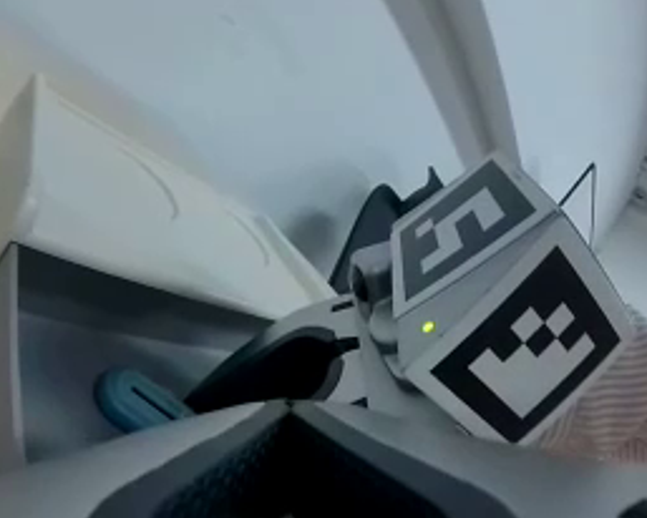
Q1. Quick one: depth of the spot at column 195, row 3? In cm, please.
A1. 61.0 cm from the camera.

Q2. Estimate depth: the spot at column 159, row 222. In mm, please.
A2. 211 mm, roughly.

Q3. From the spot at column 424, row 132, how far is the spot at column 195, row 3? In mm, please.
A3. I get 865 mm.

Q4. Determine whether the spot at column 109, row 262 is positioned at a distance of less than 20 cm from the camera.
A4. yes

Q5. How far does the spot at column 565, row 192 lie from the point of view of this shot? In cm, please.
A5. Around 193.7 cm.

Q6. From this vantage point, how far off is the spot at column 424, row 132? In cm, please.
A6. Maybe 123.4 cm.

